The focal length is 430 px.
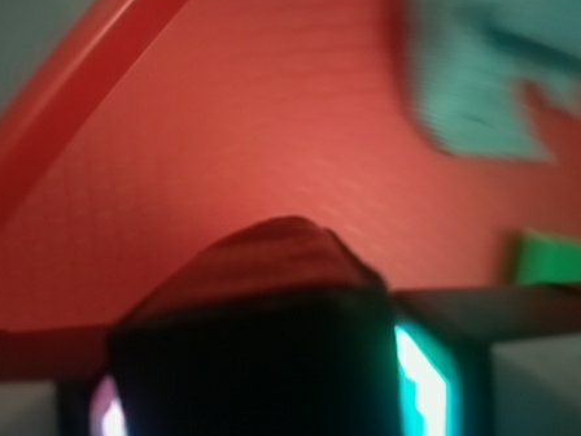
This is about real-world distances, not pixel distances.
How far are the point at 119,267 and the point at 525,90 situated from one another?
5.86 inches

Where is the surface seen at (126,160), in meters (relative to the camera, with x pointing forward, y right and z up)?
(0.134, -0.052, 0.018)

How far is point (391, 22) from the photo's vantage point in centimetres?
14.0

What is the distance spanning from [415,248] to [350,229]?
0.076ft

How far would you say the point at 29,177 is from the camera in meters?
0.130

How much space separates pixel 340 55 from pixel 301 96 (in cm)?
1.9

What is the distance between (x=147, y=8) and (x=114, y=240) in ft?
0.240

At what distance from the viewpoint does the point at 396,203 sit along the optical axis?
144 millimetres

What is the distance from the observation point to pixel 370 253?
0.471 feet

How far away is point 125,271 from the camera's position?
13.5 centimetres

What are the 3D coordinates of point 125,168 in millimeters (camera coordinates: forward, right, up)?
(134, -53, 16)

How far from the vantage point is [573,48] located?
12.8cm

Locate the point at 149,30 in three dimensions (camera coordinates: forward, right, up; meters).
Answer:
(0.130, -0.044, 0.059)

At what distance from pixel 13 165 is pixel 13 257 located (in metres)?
0.030

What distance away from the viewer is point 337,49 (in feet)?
0.456

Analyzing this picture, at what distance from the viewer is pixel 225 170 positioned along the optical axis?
5.41 inches

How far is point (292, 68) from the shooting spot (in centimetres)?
13.8

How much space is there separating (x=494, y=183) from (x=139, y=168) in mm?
119
